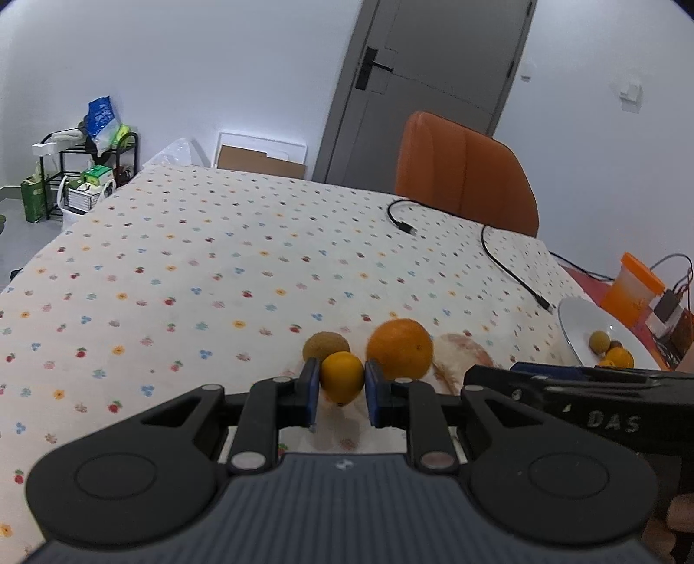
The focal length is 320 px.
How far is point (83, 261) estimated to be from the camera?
19.6cm

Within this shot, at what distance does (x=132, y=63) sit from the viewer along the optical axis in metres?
1.085

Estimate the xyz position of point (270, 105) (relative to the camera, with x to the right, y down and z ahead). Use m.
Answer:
(-0.363, -0.904, 1.377)

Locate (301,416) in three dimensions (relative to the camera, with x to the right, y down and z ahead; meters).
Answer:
(-0.013, 0.040, 0.096)

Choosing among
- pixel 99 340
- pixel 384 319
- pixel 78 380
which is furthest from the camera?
pixel 384 319

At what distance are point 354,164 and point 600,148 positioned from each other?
119.3cm

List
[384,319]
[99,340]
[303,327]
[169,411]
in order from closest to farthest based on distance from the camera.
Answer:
[169,411]
[99,340]
[303,327]
[384,319]

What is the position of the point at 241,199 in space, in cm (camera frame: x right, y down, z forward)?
(-11.9, -10.4, 35.3)

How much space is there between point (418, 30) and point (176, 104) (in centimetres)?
127.2

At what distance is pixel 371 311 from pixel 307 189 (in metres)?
0.243

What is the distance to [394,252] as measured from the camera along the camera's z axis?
0.333 meters

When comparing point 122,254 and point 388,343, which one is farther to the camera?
point 122,254

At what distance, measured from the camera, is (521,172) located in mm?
688

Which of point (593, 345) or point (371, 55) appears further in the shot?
point (371, 55)

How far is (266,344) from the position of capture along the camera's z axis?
0.637ft

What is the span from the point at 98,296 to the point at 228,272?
4.12 inches

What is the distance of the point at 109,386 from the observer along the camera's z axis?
5.27 inches

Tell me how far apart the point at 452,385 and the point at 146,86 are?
184.7 centimetres

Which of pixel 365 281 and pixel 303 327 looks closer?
pixel 303 327

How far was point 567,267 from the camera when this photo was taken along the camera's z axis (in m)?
0.538

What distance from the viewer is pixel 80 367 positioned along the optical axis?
13.4 centimetres

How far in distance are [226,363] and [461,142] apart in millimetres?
666

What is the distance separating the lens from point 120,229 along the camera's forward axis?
24.4 centimetres
